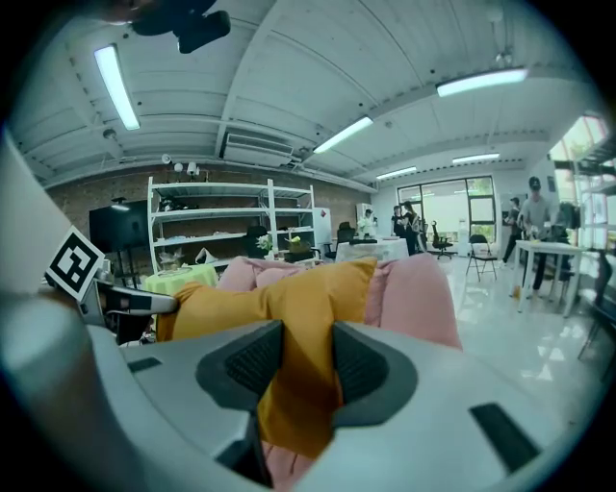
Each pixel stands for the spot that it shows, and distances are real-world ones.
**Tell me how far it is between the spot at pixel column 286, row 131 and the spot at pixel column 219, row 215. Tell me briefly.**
roughly 1.98m

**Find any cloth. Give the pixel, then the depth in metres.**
column 299, row 369, 0.09m

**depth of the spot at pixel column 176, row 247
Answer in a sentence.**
It's about 1.85m away.

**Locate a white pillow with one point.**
No white pillow in view, so I can't say.

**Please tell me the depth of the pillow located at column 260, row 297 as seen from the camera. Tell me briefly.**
Roughly 0.11m.

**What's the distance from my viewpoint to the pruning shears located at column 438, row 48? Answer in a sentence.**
I can't find the pruning shears in this picture.

